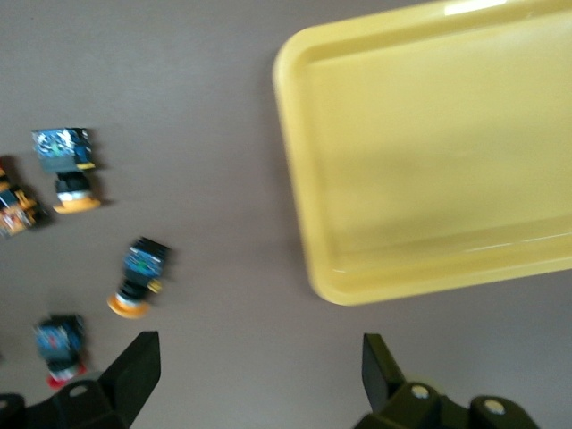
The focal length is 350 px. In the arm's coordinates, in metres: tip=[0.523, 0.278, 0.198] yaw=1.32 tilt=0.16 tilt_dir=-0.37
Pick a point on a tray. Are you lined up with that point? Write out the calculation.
Tray: at (425, 115)
Going straight down, the gripper lands at: (279, 220)
Offset right in the picture ≈ 0.141 m
Offset up in the picture ≈ 0.105 m
Picture right, in the arm's axes = (cos(yaw), sin(yaw)) = (cos(1.32), sin(1.32)) = (0.248, 0.969)
Picture up, in the arm's axes = (-sin(yaw), cos(yaw)) = (-0.969, 0.248)
Move = offset right · picture right + offset up · picture up = 0.141 · (0.248, 0.969) + 0.105 · (-0.969, 0.248) = (-0.067, 0.163) m
New position = tip + move = (0.523, 0.278) + (-0.067, 0.163) = (0.456, 0.441) m
Distance to move = √((-0.067)² + 0.163²) = 0.176 m
Lined up (within 0.02 m)? 0.176 ≥ 0.02, so no
